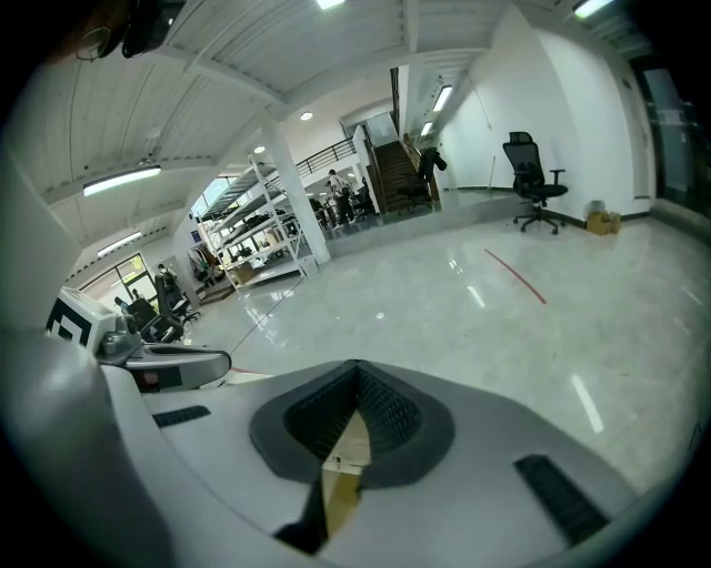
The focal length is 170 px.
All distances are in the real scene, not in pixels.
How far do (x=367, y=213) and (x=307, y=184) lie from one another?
15.004ft

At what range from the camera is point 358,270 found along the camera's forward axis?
2.01 m

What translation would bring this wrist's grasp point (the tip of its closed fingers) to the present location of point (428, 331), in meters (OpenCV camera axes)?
(0.384, 0.218, 0.745)

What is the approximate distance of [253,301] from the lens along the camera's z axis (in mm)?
2352

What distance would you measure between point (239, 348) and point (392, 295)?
1.46 m

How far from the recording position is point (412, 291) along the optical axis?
4.054ft

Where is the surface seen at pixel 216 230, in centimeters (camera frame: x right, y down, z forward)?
(-270.1, -96.9, 254.0)

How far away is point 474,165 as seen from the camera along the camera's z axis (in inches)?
119.49

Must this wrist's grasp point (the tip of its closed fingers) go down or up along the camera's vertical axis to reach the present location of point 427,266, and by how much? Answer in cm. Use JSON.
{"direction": "up", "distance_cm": 18.8}

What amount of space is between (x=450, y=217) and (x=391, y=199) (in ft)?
7.92

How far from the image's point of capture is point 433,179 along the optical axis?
3.38 m

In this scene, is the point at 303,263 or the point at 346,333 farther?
the point at 303,263

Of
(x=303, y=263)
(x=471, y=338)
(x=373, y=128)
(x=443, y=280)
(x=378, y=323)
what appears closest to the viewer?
(x=471, y=338)

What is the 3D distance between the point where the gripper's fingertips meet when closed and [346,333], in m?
1.01

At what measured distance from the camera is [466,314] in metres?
0.84

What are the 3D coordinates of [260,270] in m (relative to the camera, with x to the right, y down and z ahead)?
(-2.133, -0.242, 3.336)

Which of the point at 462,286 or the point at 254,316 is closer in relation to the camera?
the point at 462,286

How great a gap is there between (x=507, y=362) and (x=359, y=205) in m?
4.80

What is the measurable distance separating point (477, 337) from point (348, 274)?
1.52 m

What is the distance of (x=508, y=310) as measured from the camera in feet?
2.40

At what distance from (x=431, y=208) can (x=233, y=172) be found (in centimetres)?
886.7

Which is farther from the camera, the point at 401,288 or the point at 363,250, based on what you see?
the point at 363,250

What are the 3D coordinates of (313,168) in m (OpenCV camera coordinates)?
(-2.141, -5.410, 6.972)

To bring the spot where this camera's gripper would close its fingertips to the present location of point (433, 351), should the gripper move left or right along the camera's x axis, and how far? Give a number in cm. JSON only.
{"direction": "right", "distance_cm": 36.6}

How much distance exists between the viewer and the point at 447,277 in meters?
1.23

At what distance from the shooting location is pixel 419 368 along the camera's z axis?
0.68 meters

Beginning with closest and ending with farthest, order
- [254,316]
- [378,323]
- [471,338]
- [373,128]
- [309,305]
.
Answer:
[471,338] → [378,323] → [309,305] → [254,316] → [373,128]
